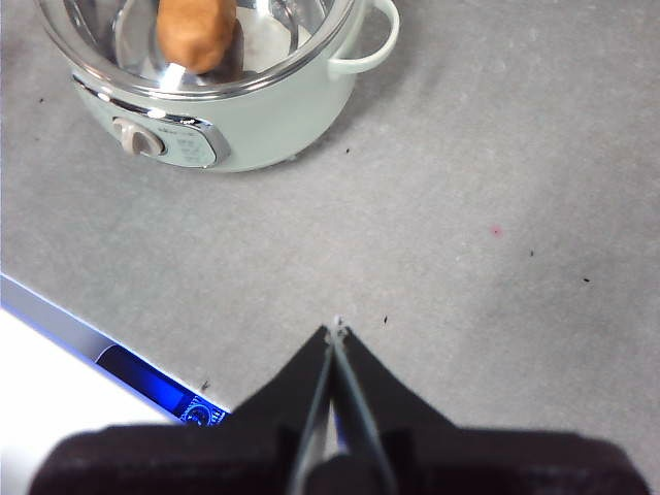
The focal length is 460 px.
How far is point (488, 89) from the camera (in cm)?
47.2
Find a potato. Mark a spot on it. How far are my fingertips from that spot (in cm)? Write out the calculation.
Where the fingertips would meet: at (337, 335), depth ~ 13.4 cm
Potato: at (195, 31), depth ~ 35.7 cm
Ahead = object depth - fingertip depth = 35.7 - 13.4 = 22.3 cm
Right of the fingertips ~ -10.9 cm
Down from the fingertips ~ -19.0 cm
Straight-line distance = sqrt(ahead**2 + right**2 + down**2) = sqrt(22.3**2 + (-10.9)**2 + (-19.0)**2) = 31.3 cm
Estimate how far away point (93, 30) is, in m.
0.371
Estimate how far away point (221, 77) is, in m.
0.402
